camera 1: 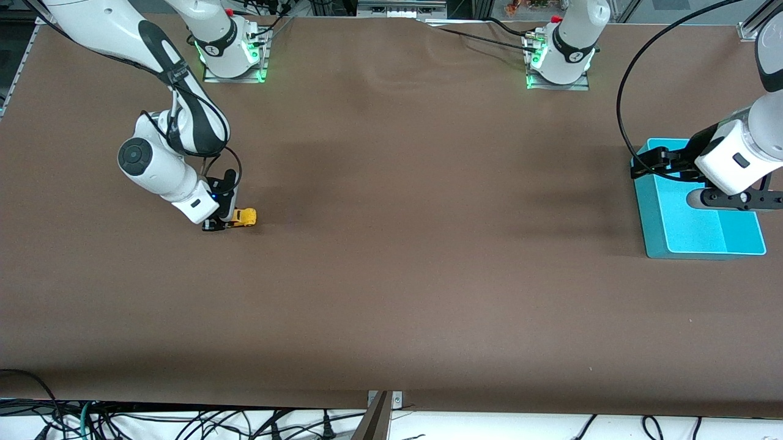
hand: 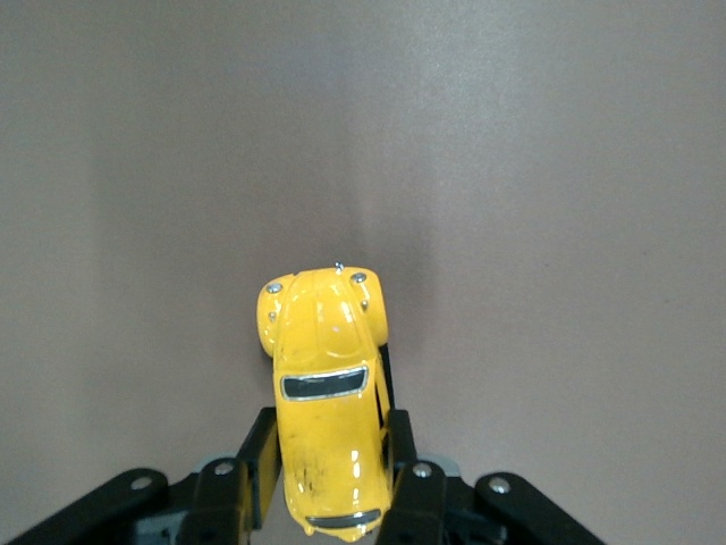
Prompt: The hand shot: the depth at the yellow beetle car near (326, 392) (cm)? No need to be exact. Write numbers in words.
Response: fourteen centimetres

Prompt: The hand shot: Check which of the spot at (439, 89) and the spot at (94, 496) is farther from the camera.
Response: the spot at (439, 89)

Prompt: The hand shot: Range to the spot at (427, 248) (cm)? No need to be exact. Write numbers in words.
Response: eighteen centimetres

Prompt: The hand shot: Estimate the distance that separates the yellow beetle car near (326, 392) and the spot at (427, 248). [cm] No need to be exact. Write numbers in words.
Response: seven centimetres

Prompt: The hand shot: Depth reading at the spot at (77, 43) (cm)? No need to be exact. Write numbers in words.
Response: eighteen centimetres

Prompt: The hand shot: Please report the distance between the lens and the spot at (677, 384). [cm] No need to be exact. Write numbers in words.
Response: eighteen centimetres

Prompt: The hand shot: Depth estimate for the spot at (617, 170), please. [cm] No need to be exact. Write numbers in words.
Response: eighteen centimetres

